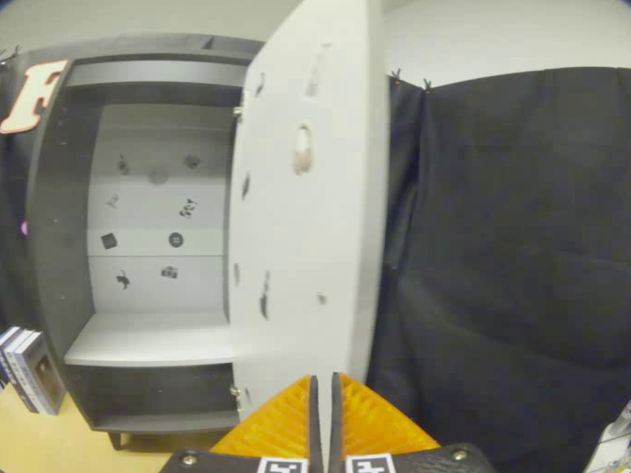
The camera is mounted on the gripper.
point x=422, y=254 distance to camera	98.7 cm
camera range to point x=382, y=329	109.3 cm
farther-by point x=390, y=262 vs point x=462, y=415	33.8 cm
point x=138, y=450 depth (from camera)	41.6 cm
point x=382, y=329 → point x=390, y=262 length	30.8 cm
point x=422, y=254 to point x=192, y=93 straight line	88.3 cm
